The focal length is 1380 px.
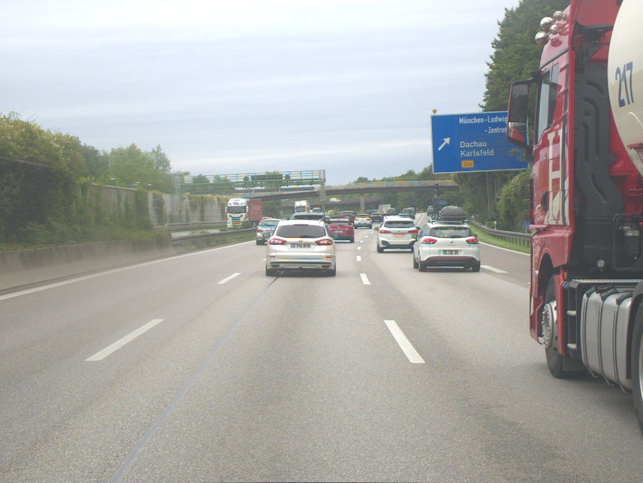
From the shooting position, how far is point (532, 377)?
13247 mm

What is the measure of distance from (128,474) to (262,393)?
3.74 metres

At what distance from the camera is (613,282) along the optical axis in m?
11.5

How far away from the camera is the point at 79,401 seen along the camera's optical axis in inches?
446

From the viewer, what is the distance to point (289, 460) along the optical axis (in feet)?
28.3

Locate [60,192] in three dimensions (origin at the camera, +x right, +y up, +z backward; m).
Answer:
(-7.30, 1.36, -38.47)

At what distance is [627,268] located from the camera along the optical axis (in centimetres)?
1132

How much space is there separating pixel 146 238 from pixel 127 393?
3557 centimetres

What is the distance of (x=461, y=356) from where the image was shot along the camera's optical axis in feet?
50.2

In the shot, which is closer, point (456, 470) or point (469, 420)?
point (456, 470)

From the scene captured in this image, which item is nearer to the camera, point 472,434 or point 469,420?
point 472,434

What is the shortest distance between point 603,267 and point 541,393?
145cm

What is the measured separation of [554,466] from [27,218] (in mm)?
27487

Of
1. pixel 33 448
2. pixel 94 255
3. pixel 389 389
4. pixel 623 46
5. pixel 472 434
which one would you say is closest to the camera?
pixel 33 448

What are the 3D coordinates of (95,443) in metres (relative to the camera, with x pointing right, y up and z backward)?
(-1.53, -1.35, -9.29)

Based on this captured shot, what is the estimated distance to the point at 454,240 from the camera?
37.4m

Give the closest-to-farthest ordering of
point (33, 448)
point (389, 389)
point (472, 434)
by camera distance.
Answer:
point (33, 448) < point (472, 434) < point (389, 389)

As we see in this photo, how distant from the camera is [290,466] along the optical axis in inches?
332

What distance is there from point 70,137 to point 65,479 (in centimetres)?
3177

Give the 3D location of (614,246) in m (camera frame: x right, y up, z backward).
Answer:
(2.45, -0.04, -11.54)

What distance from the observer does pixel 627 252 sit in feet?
37.1

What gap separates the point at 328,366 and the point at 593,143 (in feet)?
13.5

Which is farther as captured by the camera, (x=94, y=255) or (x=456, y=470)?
(x=94, y=255)
